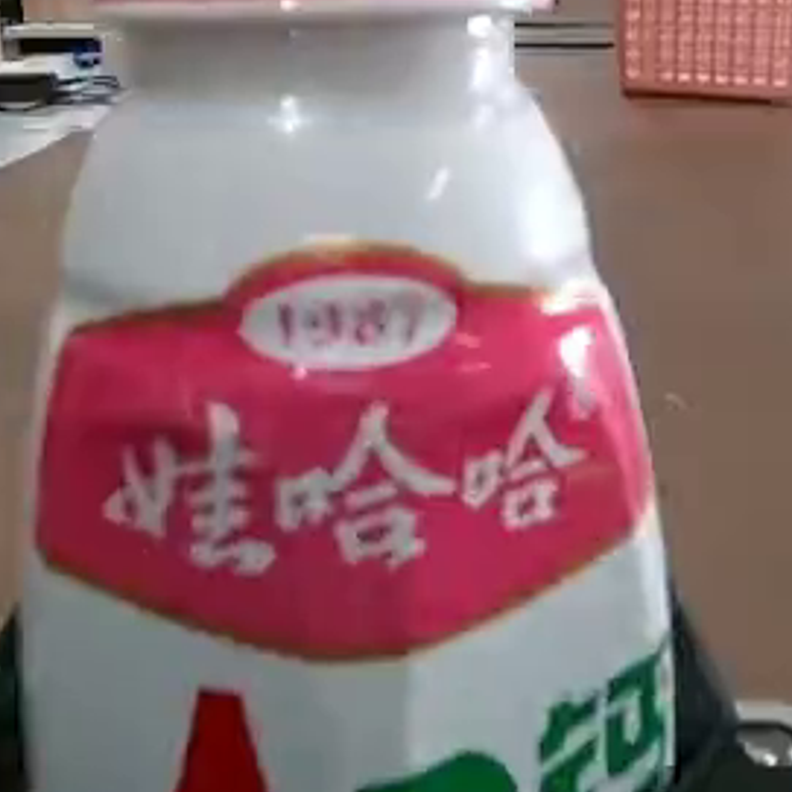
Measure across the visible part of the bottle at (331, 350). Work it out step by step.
True size ~ 4.6 cm
Edge pixels: (48, 350), (626, 350)
Size in the image = 626 - 48 = 578 px
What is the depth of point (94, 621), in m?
0.084
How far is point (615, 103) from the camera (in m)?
1.317
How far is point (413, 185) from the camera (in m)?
0.083
